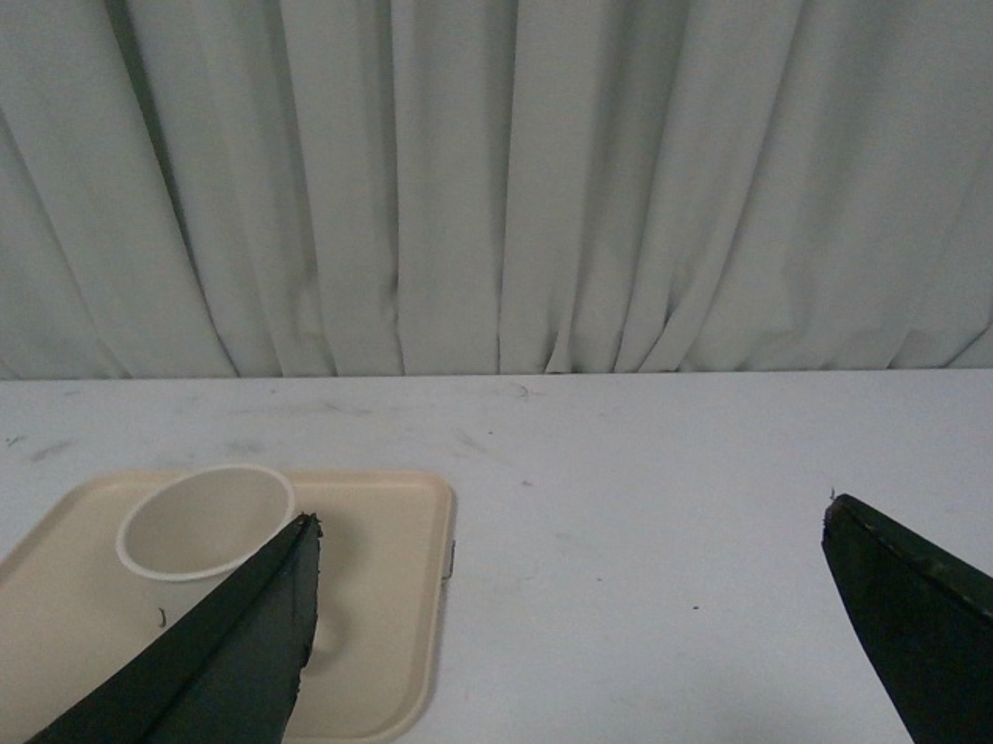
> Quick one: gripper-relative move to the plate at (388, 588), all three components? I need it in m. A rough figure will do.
It needs 0.08 m left, 0.26 m down and 0.21 m forward.
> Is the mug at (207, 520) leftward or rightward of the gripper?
Left, that's it.
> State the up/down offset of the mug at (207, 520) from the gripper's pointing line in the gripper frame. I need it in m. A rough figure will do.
Approximately 0.21 m down.
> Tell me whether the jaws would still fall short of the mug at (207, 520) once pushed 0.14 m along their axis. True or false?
True.
